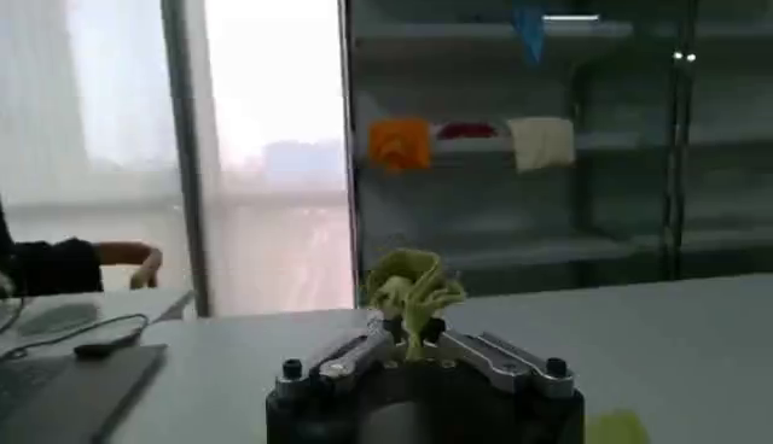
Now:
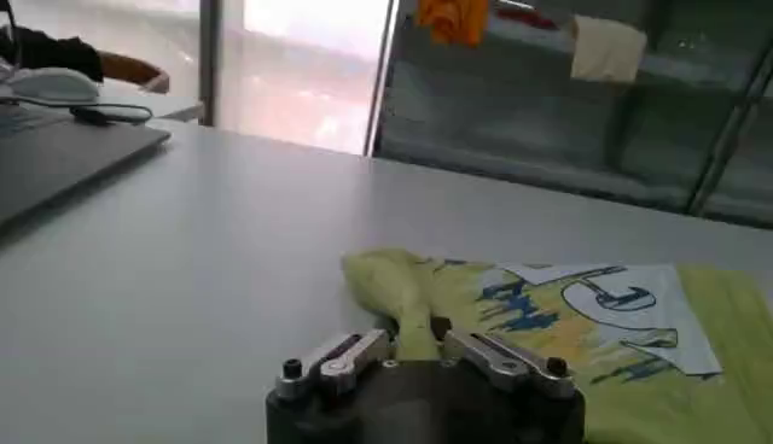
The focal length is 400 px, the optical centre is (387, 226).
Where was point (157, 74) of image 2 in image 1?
[150, 252]
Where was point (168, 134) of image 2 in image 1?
[165, 345]
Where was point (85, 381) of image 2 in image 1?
out of view
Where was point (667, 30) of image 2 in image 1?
[589, 105]
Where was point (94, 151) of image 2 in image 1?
[99, 395]
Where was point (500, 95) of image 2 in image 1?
[464, 194]
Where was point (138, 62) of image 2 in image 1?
[131, 245]
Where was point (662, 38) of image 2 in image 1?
[587, 113]
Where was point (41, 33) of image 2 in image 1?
[41, 243]
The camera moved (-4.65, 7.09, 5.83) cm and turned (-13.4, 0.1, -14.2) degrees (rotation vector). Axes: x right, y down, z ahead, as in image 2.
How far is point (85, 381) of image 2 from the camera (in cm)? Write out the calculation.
In image 1: out of view, so can't triangulate
Estimated depth ≈ 16.4 cm
